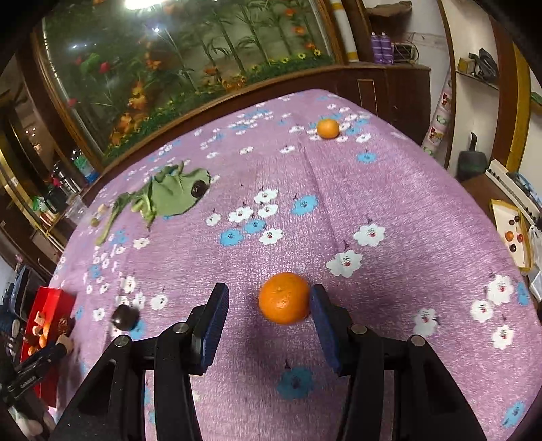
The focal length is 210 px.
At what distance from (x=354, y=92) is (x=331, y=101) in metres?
0.95

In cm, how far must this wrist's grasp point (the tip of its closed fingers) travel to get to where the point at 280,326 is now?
2.9

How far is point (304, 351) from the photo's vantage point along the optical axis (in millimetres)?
117

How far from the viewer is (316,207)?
0.19 m

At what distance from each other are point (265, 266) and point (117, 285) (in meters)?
0.21

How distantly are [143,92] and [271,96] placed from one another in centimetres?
80.3

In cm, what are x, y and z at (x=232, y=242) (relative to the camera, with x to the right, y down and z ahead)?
(-3.4, 0.8, 20.1)

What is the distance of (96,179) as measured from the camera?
1.13m

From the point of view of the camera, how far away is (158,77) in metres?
0.86

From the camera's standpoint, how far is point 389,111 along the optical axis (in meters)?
0.94

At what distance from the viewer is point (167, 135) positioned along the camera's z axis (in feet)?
3.56

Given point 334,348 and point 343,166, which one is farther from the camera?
point 343,166

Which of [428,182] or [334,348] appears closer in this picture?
[334,348]

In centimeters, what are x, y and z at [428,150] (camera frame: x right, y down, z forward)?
(93.9, -49.0, 86.9)

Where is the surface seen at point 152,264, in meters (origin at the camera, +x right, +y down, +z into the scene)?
(-0.138, 0.036, 0.220)

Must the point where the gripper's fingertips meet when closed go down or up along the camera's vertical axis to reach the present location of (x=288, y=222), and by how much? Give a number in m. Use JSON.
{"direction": "up", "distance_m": 0.048}

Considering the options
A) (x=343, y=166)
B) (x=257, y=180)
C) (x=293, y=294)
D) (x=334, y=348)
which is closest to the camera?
(x=334, y=348)

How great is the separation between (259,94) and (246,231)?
1121mm

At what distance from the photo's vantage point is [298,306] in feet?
0.39

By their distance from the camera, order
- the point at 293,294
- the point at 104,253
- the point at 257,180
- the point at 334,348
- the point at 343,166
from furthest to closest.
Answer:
the point at 104,253
the point at 257,180
the point at 343,166
the point at 293,294
the point at 334,348

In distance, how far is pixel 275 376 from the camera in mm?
112

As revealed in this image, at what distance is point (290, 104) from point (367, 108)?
3.067 ft

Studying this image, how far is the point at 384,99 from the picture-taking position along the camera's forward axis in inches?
35.51

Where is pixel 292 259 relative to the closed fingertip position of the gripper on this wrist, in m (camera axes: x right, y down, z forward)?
(0.019, -0.016, 0.037)

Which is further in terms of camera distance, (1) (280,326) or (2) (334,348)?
(1) (280,326)

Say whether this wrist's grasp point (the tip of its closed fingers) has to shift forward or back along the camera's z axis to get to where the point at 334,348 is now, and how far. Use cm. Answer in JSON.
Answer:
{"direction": "back", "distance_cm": 6.1}

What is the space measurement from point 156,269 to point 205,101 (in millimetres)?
1203
